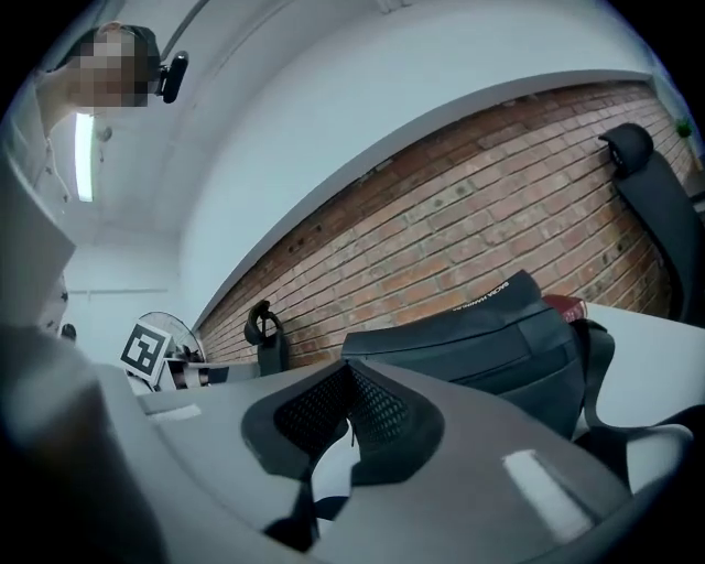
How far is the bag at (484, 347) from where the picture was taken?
Roughly 137 mm from the viewpoint.
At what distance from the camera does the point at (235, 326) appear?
It's 1122 mm away.
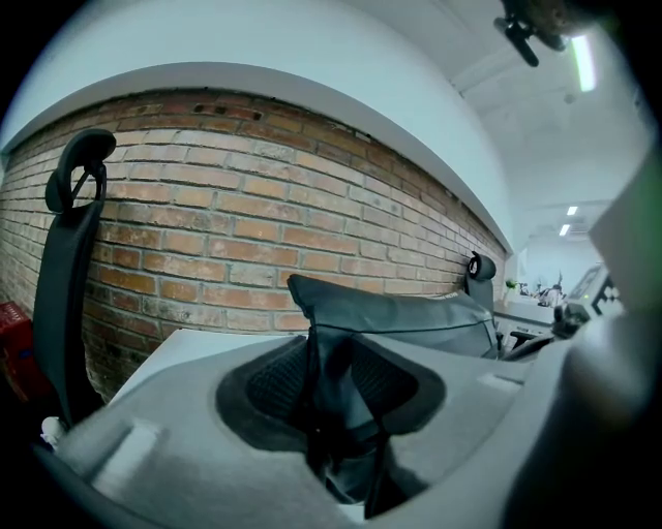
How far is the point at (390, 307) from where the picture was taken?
Roughly 127 mm from the viewpoint.
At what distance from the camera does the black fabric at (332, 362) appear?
It's 94 mm away.
